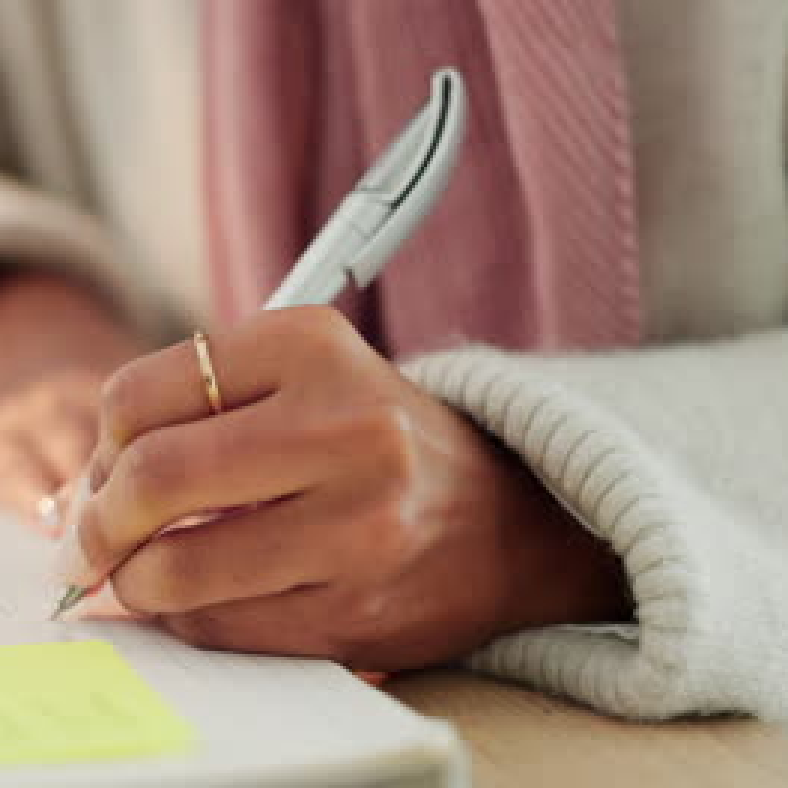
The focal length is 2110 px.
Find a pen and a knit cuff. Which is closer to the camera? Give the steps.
Pen: pixel (368, 219), depth: about 46.5 cm
Knit cuff: pixel (613, 517), depth: about 42.1 cm
Depths: 42.1 < 46.5
Closer to the camera: knit cuff
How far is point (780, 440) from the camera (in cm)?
47.8
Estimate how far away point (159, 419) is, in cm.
42.7
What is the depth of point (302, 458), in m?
0.41
